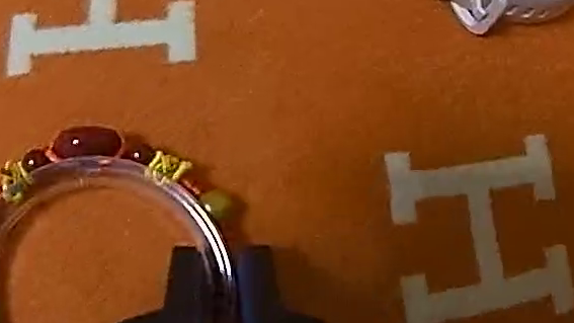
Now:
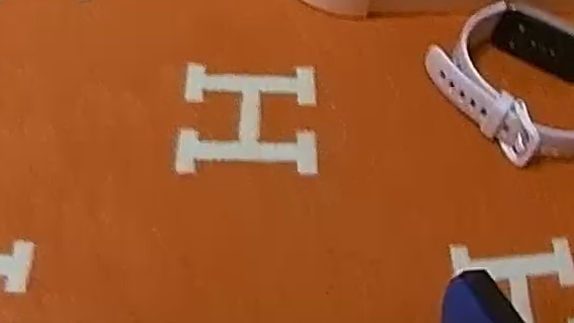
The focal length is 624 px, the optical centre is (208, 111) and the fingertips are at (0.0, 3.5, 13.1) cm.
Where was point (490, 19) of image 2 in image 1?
out of view
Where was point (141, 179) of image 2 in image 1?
out of view
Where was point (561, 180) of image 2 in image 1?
[535, 54]
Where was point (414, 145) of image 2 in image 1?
[331, 10]
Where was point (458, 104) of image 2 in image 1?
out of view
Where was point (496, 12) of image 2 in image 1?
out of view
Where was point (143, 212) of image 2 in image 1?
out of view
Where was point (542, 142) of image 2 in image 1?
[508, 3]
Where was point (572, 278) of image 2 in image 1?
[551, 191]
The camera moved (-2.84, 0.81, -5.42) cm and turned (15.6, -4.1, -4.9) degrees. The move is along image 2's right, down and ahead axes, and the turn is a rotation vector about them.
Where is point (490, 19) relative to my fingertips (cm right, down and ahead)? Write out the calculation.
In image 1: out of view, so can't triangulate
Depth by eye ≈ 22.1 cm
Right of the camera ≈ 10.9 cm
Down from the camera ≈ -3.5 cm
From the fingertips = (right, down, depth) - fingertips = (10.9, -3.5, 22.1) - (0.0, 3.5, 13.1) = (10.9, -7.0, 9.0) cm
Between the fingers? no
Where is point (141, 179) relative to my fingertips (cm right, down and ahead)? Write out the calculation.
In image 1: out of view, so can't triangulate
Depth by eye ≈ 19.7 cm
Right of the camera = (x - centre x) × depth / focal length = (141 - 208) × 19.7 / 624 = -2.1 cm
Down from the camera = (y - centre y) × depth / focal length = (179 - 111) × 19.7 / 624 = 2.1 cm
From the fingertips = (right, down, depth) - fingertips = (-2.1, 2.1, 19.7) - (0.0, 3.5, 13.1) = (-2.1, -1.4, 6.6) cm
Between the fingers? no
